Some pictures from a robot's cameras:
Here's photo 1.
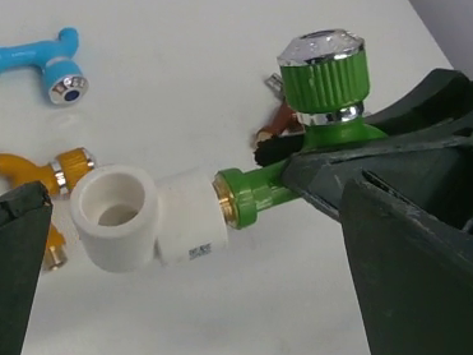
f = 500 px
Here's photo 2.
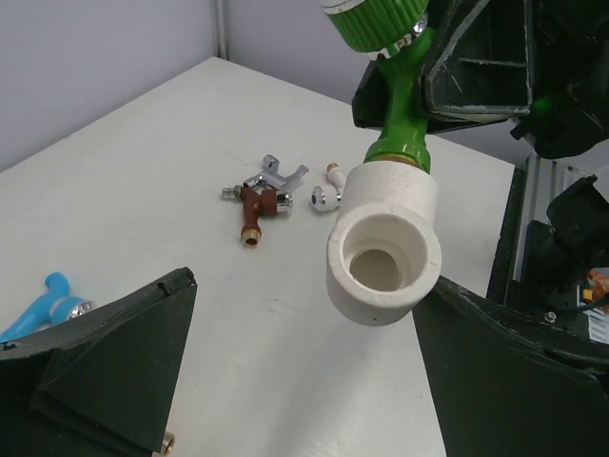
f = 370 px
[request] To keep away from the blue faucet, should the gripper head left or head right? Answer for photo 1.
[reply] right
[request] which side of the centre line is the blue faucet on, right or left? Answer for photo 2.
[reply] left
